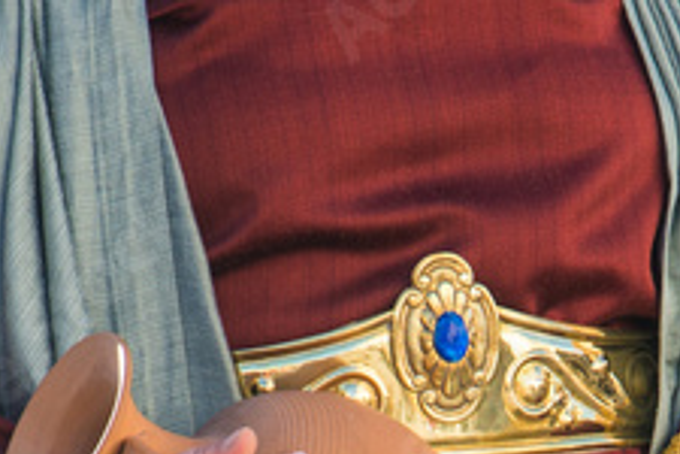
Q1. From where this photo was taken, how far away is the golden belt? Answer in m. Reply in plain English.
A1. The golden belt sits 1.65 metres from the camera.

